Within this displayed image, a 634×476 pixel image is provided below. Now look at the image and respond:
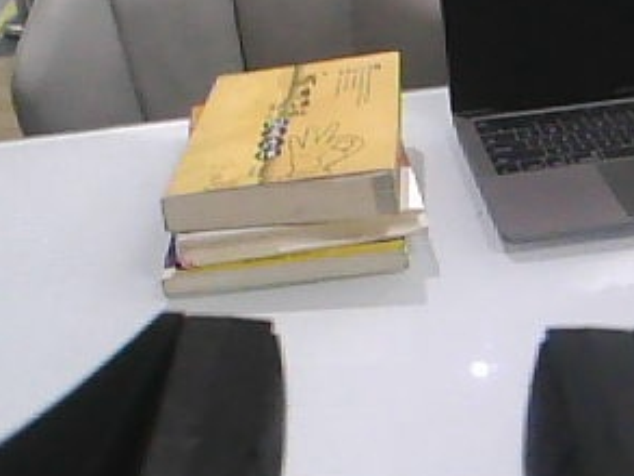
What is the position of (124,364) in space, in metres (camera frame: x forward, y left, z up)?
(0.105, 0.018, -0.012)

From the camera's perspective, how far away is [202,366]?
0.344 ft

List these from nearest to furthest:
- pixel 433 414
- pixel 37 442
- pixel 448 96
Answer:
1. pixel 37 442
2. pixel 433 414
3. pixel 448 96

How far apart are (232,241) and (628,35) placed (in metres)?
0.38

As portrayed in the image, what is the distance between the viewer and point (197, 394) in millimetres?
100

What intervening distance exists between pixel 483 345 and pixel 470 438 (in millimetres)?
79

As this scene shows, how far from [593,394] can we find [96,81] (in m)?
1.05

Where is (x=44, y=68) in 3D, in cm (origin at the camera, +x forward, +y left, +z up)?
(106.3, 26.6, 16.8)

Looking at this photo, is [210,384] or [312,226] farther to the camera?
[312,226]

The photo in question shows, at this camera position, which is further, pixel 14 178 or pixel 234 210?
pixel 14 178

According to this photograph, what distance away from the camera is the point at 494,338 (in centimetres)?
58.9

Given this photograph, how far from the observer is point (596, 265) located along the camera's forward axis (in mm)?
642

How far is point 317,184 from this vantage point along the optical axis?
64.3 cm

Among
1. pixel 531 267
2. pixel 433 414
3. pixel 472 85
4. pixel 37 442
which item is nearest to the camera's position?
pixel 37 442

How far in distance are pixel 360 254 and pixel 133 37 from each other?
1.897 ft

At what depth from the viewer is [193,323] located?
0.11 metres

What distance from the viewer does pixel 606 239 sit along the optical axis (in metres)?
0.67

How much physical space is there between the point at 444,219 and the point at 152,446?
2.086ft

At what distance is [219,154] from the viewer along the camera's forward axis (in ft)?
2.29

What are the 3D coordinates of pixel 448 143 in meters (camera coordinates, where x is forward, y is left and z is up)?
(0.826, -0.104, 0.074)

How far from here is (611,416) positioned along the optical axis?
0.10 metres

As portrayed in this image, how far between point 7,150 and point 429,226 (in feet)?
1.29
